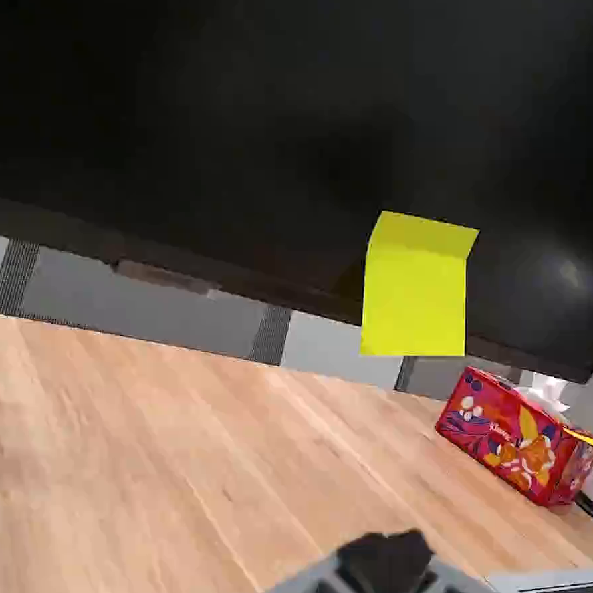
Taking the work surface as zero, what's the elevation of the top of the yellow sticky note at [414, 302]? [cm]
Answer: 27.4
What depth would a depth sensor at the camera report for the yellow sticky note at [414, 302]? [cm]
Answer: 34.9
